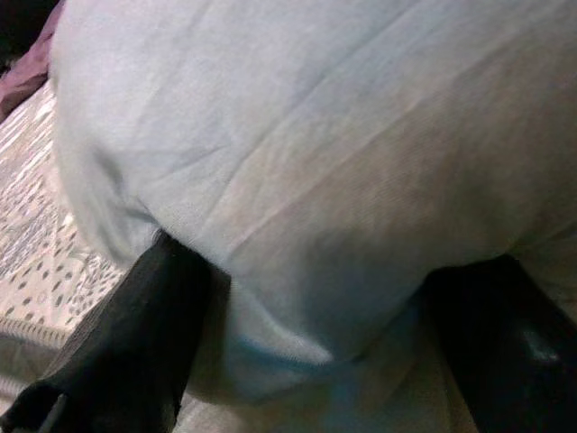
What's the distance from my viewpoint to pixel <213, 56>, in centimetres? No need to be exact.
6 cm

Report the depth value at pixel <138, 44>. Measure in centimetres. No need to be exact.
7 cm

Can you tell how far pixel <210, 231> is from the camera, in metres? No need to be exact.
0.06 m

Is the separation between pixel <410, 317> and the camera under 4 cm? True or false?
false

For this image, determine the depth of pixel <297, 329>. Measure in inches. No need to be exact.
3 in

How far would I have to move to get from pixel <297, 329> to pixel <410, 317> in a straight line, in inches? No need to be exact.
1 in

